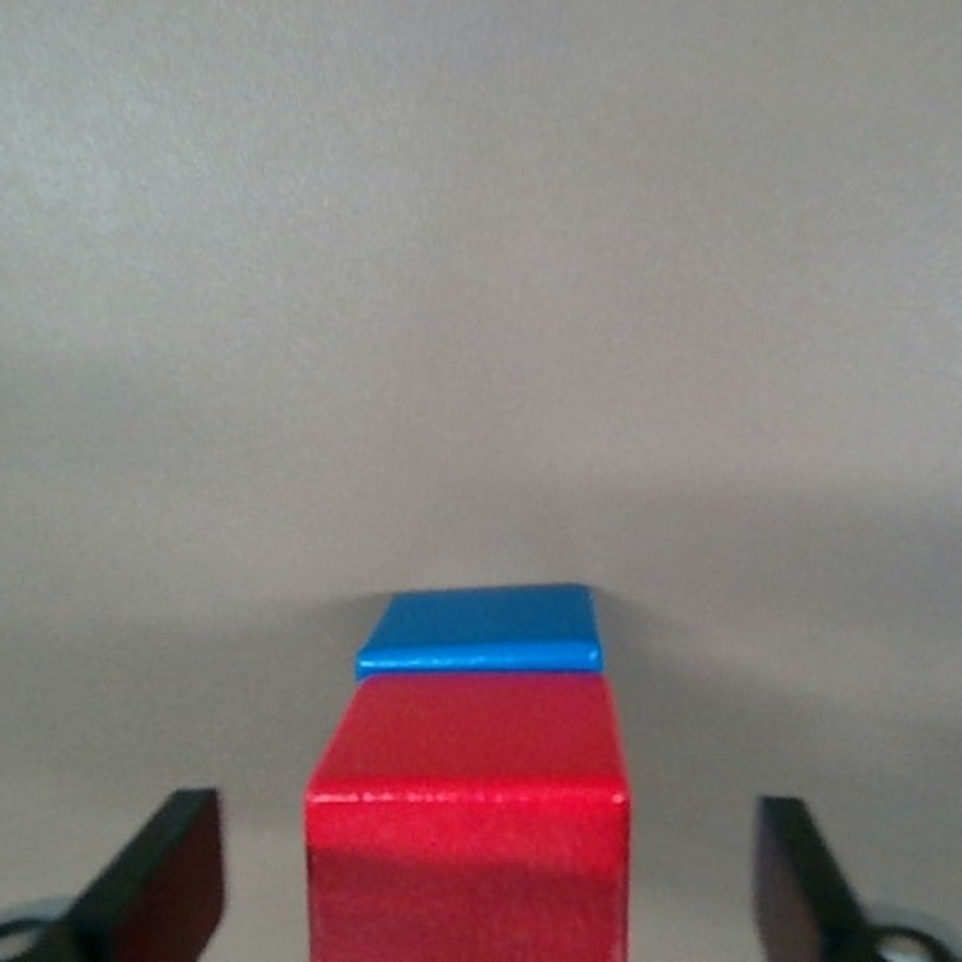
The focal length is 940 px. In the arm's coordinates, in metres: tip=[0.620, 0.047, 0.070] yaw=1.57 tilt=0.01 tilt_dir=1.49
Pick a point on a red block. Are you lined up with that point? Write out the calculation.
Red block: at (466, 793)
Spot straight below the gripper: (499, 822)
Gap right in the image: about -0.002 m
Gap up in the image: about 0.019 m
Image right, in the arm's axes = (cos(yaw), sin(yaw)) = (cos(1.57), sin(1.57)) = (0.001, 1.000)
Image up, in the arm's axes = (-sin(yaw), cos(yaw)) = (-1.000, 0.001)
Move = gap right * image right + gap up * image up = -0.002 * (0.001, 1.000) + 0.019 * (-1.000, 0.001) = (-0.019, -0.002) m
Goal = tip + move = (0.620, 0.047) + (-0.019, -0.002) = (0.601, 0.045) m
Distance to move = sqrt((-0.019)^2 + (-0.002)^2) = 0.019 m
Lined up (within 0.02 m)? 0.019 < 0.02, so yes
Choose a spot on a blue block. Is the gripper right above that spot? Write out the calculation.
Blue block: at (488, 628)
Spot straight below the gripper: (499, 822)
Gap right in the image: about -0.003 m
Gap up in the image: about 0.025 m
Image right, in the arm's axes = (cos(yaw), sin(yaw)) = (cos(1.57), sin(1.57)) = (0.001, 1.000)
Image up, in the arm's axes = (-sin(yaw), cos(yaw)) = (-1.000, 0.001)
Move = gap right * image right + gap up * image up = -0.003 * (0.001, 1.000) + 0.025 * (-1.000, 0.001) = (-0.025, -0.003) m
Goal = tip + move = (0.620, 0.047) + (-0.025, -0.003) = (0.595, 0.044) m
Distance to move = sqrt((-0.025)^2 + (-0.003)^2) = 0.025 m
Lined up (within 0.02 m)? 0.025 >= 0.02, so no
